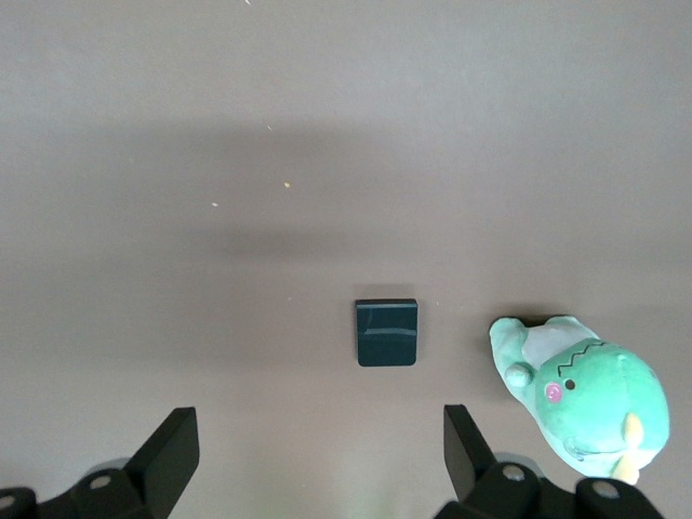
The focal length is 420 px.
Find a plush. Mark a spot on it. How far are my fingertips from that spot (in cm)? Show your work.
Where the fingertips would meet: pixel (321, 413), depth: about 16.4 cm
Plush: pixel (595, 399), depth: about 33.8 cm
Forward = object depth - fingertip depth = 33.8 - 16.4 = 17.4 cm
Right of the fingertips: about 21.2 cm
Down from the fingertips: about 5.3 cm
Straight-line distance = sqrt(forward^2 + right^2 + down^2) = sqrt(17.4^2 + 21.2^2 + 5.3^2) = 27.9 cm
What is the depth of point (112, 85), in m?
0.421
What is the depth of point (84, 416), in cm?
56.6
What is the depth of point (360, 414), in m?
0.551
